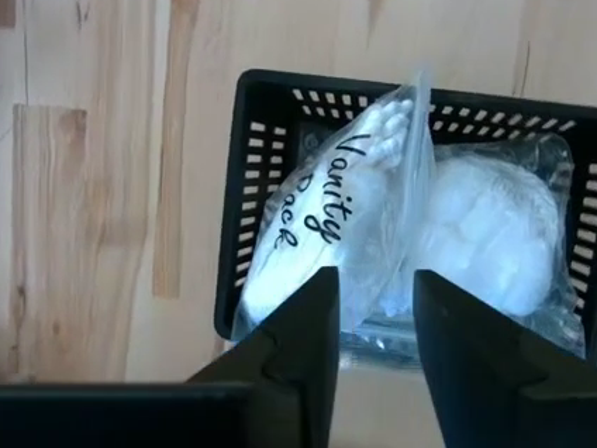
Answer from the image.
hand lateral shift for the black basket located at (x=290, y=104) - 1.1 in left
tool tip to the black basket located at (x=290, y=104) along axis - 4.2 in
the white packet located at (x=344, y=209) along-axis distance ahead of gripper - 2.2 in
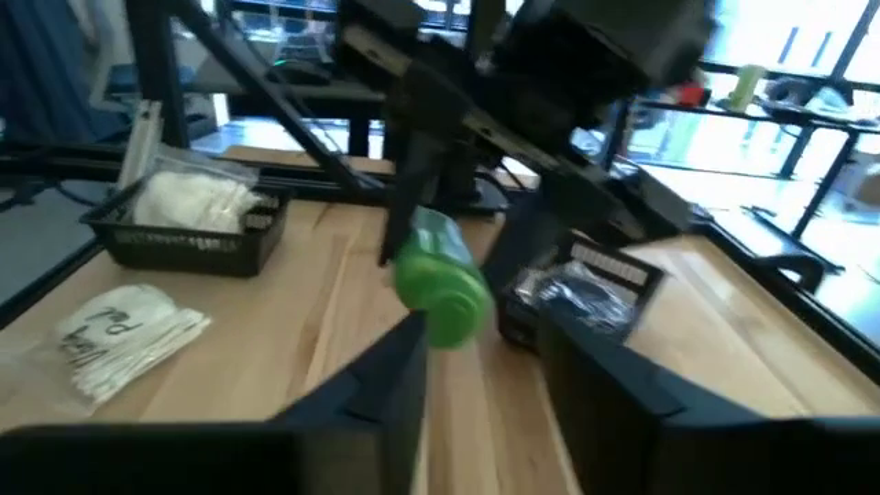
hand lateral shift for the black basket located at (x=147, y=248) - 11.0 in left
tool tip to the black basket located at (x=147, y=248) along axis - 10.7 in
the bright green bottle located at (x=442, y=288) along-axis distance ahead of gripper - 1.4 in
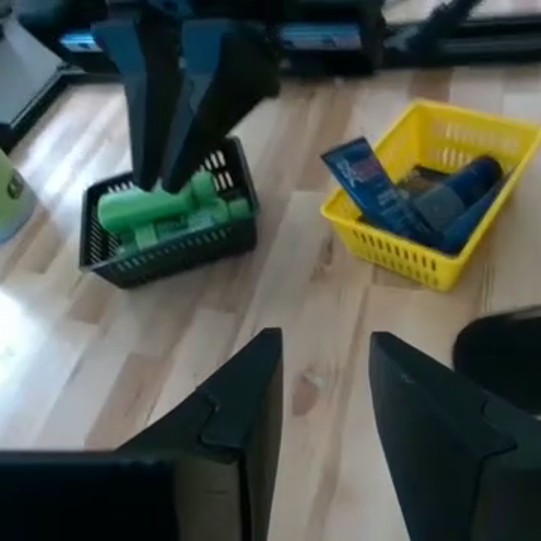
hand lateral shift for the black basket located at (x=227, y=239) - 2.2 in left
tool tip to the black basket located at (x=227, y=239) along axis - 11.7 in
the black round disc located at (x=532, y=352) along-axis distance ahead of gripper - 7.4 in
